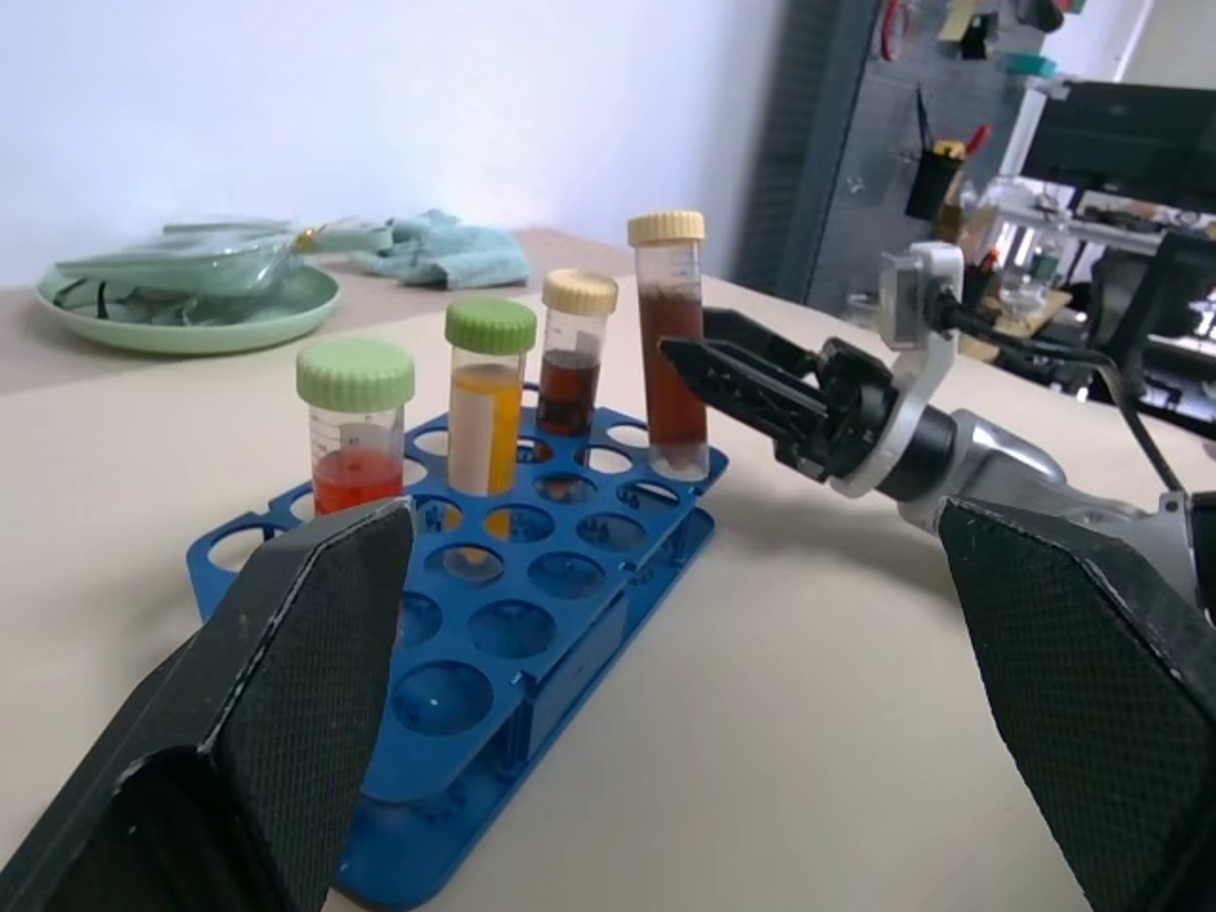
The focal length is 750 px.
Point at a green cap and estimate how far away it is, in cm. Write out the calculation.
Pixel: (344, 375)
Edges: (297, 375), (413, 375)
Apparent span = 413 − 297 = 116 px
Actual span ≈ 3.3 cm
Distance = focal length × actual span ÷ apparent span = 750 × 3.3 ÷ 116 = 21.3 cm
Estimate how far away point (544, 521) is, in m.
0.298
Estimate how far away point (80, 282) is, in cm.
52.5
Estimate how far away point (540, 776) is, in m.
0.235
